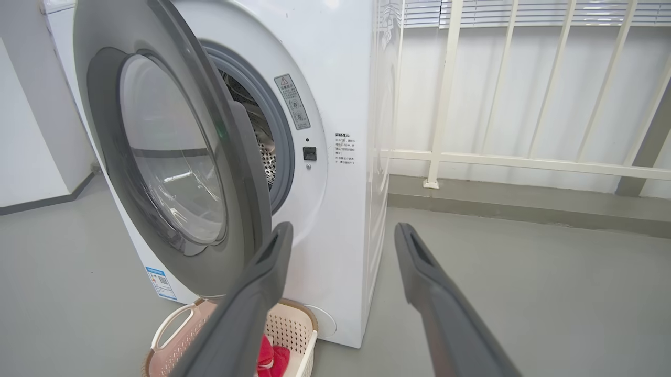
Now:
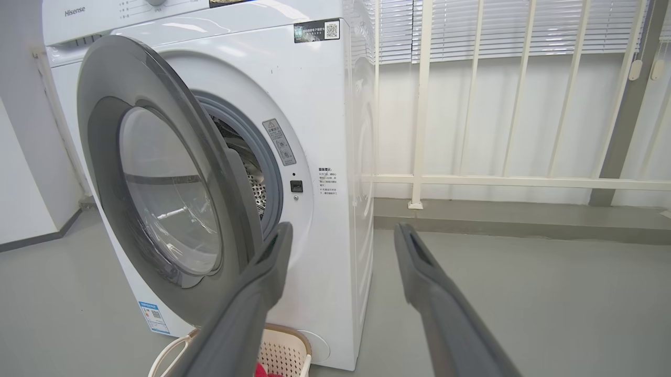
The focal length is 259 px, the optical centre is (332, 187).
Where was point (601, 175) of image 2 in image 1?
[634, 162]
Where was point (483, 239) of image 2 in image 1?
[500, 222]
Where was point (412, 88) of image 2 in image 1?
[437, 56]
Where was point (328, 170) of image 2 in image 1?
[346, 136]
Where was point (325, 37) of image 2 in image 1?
out of view
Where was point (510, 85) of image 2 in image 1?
[546, 58]
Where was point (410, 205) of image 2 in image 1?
[425, 184]
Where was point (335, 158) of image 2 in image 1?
[355, 123]
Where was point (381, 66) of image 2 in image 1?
[406, 30]
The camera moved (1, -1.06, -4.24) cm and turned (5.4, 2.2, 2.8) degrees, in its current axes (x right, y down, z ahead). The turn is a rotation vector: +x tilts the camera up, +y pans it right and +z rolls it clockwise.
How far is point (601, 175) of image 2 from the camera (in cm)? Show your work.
In image 1: (634, 162)
Lens distortion: too large to triangulate
Estimated depth ≈ 110.8 cm
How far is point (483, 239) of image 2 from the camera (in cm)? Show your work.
In image 1: (500, 222)
Lens distortion: small
Without the rotation = (500, 222) rotated by (-5.4, -2.2, -2.8) degrees = (491, 238)
Disparity in x = 491 - 483 = 8 px, too small to triangulate
Estimated depth ≈ 110.7 cm
